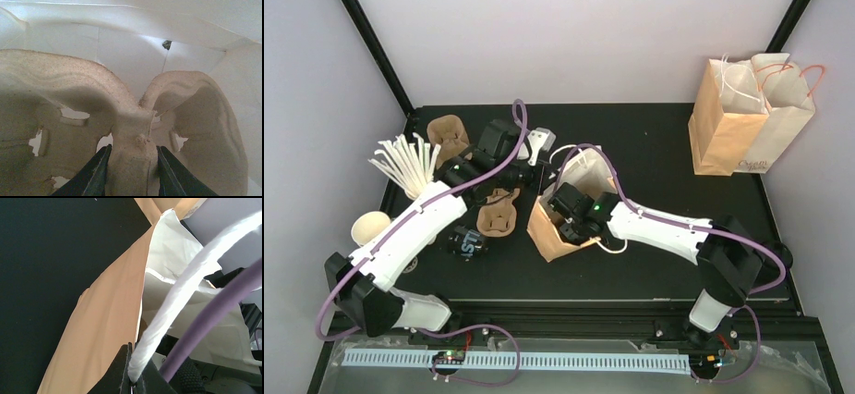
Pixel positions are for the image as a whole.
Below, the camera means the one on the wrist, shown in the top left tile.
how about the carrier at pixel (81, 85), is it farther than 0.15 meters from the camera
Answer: no
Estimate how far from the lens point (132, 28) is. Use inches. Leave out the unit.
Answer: 7.1
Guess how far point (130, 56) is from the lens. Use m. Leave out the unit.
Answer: 0.182
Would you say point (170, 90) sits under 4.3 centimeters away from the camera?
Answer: no
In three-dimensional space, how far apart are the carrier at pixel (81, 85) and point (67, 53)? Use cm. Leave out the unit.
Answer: 10.1
